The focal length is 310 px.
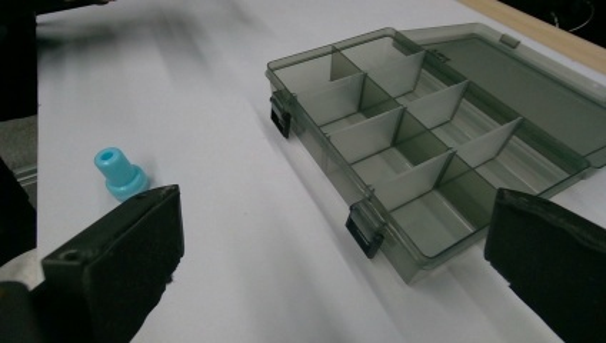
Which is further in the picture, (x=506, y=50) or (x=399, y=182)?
(x=506, y=50)

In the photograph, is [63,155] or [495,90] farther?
[495,90]

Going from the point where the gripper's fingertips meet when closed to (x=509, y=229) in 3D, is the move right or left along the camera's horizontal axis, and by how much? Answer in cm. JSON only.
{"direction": "right", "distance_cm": 4.3}

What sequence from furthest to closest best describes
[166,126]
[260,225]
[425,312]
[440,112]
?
[166,126]
[440,112]
[260,225]
[425,312]

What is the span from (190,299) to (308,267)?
0.071 meters

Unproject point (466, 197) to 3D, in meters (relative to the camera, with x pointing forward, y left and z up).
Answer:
(0.198, -0.105, -0.017)

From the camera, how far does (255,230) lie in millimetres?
208

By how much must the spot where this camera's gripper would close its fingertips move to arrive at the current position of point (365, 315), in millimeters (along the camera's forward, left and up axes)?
(61, -26, -74)

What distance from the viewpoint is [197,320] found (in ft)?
0.569

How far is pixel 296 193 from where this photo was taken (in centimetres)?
22.6

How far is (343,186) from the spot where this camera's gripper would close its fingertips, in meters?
0.101

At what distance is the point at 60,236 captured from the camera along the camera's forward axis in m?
0.209

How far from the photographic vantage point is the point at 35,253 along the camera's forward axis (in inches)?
11.94

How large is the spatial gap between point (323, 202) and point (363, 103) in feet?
0.324

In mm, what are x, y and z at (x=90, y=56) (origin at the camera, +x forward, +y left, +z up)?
(352, 241, 131)

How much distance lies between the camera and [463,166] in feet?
0.627

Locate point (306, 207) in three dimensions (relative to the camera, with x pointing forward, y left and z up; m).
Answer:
(0.218, -0.003, -0.026)

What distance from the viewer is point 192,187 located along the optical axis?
232 millimetres

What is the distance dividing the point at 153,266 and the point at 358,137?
17.4 cm

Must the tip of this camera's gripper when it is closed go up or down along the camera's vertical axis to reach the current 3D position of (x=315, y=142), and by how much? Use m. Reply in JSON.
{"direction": "up", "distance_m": 0.028}

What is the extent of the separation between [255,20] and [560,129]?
0.348 m

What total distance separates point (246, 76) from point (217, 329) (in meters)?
0.239

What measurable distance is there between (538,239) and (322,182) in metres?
0.167

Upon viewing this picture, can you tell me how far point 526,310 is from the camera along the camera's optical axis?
0.566 feet

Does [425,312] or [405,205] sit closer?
[425,312]

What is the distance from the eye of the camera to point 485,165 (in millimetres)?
237

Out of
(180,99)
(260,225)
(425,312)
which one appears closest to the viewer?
(425,312)
